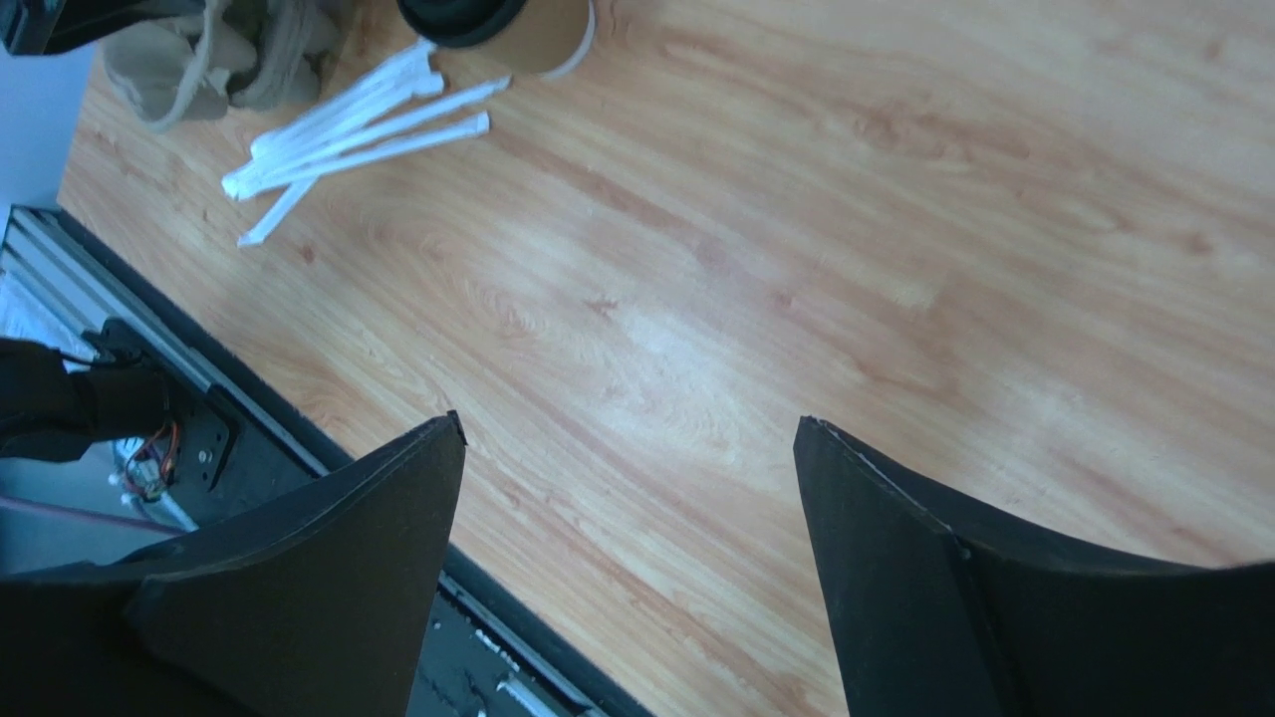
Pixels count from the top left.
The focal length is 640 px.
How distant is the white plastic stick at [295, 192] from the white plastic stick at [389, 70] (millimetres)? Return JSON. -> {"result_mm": 130}
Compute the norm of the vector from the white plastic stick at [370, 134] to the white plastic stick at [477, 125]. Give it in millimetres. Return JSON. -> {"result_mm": 92}
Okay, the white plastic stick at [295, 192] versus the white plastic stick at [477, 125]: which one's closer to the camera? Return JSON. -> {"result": "white plastic stick at [477, 125]"}
